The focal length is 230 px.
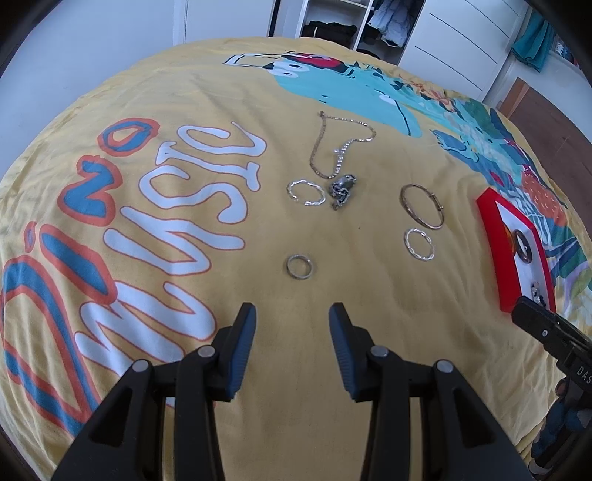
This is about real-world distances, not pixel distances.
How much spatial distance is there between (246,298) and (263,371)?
0.165ft

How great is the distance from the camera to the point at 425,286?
189 millimetres

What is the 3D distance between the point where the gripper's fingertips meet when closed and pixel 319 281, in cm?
4.6

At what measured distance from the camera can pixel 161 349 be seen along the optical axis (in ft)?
0.375

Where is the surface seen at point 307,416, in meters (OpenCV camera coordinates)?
(0.009, 0.106, 0.116)

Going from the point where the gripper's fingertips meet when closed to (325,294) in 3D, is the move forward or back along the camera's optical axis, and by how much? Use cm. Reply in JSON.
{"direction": "forward", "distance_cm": 3.6}

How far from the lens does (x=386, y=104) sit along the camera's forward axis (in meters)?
0.399

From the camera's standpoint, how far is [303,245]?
0.607ft

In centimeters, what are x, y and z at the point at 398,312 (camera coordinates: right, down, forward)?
(8.8, 5.2, 17.0)

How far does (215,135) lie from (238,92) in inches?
5.51

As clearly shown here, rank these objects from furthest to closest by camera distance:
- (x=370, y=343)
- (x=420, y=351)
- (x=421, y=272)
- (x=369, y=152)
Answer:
1. (x=369, y=152)
2. (x=421, y=272)
3. (x=420, y=351)
4. (x=370, y=343)

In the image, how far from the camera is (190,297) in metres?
0.137

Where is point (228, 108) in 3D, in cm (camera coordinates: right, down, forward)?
(-8.9, -19.2, 26.0)

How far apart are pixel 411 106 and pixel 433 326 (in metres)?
0.543

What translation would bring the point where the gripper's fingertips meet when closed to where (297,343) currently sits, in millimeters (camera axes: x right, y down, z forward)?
(3, 27, 11)

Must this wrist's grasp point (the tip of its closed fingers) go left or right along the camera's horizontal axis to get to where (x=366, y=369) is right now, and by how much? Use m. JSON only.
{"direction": "right", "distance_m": 0.027}

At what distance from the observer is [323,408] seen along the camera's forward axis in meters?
0.120

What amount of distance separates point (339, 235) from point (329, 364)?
4.32 inches

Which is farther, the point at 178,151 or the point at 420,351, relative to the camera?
the point at 178,151

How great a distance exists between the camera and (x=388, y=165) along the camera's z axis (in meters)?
0.270

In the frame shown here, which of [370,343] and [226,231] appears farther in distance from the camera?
[226,231]

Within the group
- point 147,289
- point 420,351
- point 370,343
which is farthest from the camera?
point 420,351

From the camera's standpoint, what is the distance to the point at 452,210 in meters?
0.258

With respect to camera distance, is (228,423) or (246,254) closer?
(228,423)

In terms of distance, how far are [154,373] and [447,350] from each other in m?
0.219

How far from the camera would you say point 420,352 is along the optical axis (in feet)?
0.501

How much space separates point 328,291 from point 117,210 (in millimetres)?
192
